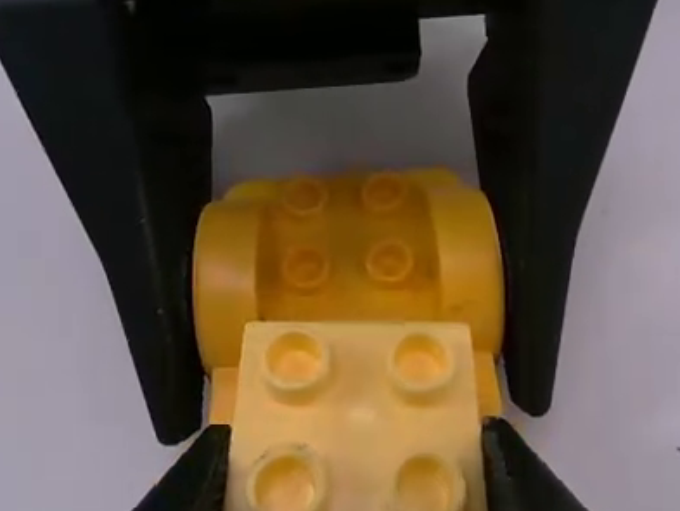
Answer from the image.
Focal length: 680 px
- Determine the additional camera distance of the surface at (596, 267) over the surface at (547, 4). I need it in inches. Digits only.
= 2.3
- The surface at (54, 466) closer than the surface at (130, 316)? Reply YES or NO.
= NO
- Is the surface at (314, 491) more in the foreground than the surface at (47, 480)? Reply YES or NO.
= YES
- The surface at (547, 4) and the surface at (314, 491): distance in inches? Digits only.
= 2.8
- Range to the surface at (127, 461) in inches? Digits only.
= 5.4
